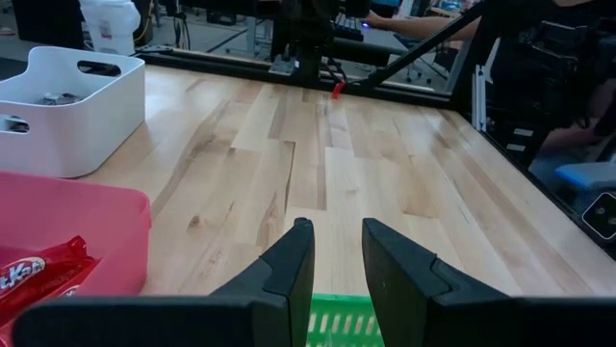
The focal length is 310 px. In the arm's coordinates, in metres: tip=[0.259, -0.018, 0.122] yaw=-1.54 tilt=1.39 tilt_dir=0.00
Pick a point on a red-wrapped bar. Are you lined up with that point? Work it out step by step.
Red-wrapped bar: at (36, 276)
Where the gripper would land, going straight down: below the picture
Error right in the picture ≈ -0.178 m
Error up in the picture ≈ 0.059 m
Picture right, in the arm's axes = (cos(yaw), sin(yaw)) = (cos(-1.54), sin(-1.54)) = (0.031, -1.000)
Picture up, in the arm's axes = (-sin(yaw), cos(yaw)) = (1.000, 0.031)
Move = error right * picture right + error up * picture up = -0.178 * (0.031, -1.000) + 0.059 * (1.000, 0.031) = (0.053, 0.180) m
Target = tip + move = (0.259, -0.018) + (0.053, 0.180) = (0.312, 0.162) m
Length of the move = sqrt(0.053^2 + 0.180^2) = 0.188 m
Lined up (within 0.02 m)? 0.188 >= 0.02, so no
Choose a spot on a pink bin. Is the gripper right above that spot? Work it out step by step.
Pink bin: at (96, 208)
Where the gripper would land, going straight down: below the picture
Error right in the picture ≈ -0.152 m
Error up in the picture ≈ 0.094 m
Picture right, in the arm's axes = (cos(yaw), sin(yaw)) = (cos(-1.54), sin(-1.54)) = (0.031, -1.000)
Picture up, in the arm's axes = (-sin(yaw), cos(yaw)) = (1.000, 0.031)
Move = error right * picture right + error up * picture up = -0.152 * (0.031, -1.000) + 0.094 * (1.000, 0.031) = (0.089, 0.155) m
Target = tip + move = (0.259, -0.018) + (0.089, 0.155) = (0.348, 0.137) m
Length of the move = sqrt(0.089^2 + 0.155^2) = 0.179 m
Lined up (within 0.02 m)? 0.179 >= 0.02, so no
